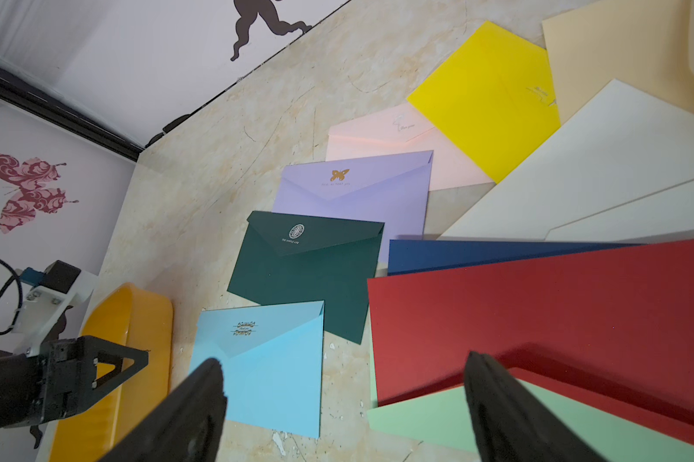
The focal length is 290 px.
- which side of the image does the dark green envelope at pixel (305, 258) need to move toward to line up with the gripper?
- Right
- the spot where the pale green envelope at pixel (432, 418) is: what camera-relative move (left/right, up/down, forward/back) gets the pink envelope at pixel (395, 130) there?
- Right by 0.005 metres, down by 0.226 metres, back by 0.132 metres
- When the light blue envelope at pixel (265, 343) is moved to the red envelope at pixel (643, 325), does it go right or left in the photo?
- Right
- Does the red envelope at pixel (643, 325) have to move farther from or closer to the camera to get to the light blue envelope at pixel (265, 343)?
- Farther
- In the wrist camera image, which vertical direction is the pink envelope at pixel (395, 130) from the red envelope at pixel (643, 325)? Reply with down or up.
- Up
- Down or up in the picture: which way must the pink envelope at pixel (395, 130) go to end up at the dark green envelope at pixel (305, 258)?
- Down
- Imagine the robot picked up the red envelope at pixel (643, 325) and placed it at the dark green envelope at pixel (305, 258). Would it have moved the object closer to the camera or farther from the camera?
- Farther
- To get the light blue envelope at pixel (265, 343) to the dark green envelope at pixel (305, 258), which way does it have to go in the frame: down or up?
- Up
